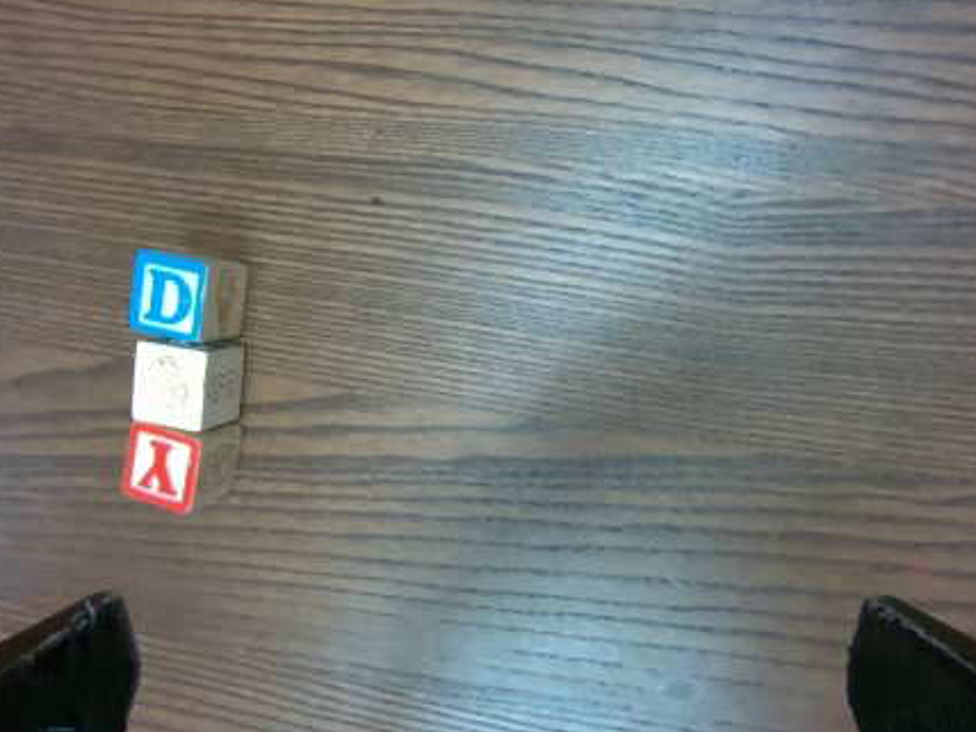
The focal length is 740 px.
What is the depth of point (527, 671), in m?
0.290
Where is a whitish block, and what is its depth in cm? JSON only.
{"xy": [188, 377], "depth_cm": 27.2}
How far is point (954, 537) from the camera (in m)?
0.253
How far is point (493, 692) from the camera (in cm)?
29.3
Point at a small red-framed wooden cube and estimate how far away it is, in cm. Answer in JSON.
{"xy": [179, 477], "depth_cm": 27.7}
